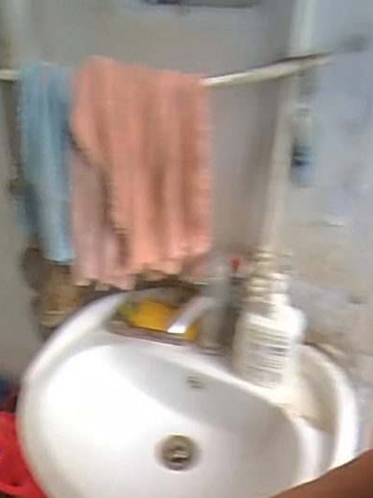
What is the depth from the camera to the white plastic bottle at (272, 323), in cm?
82.2
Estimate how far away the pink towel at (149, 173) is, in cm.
74.6
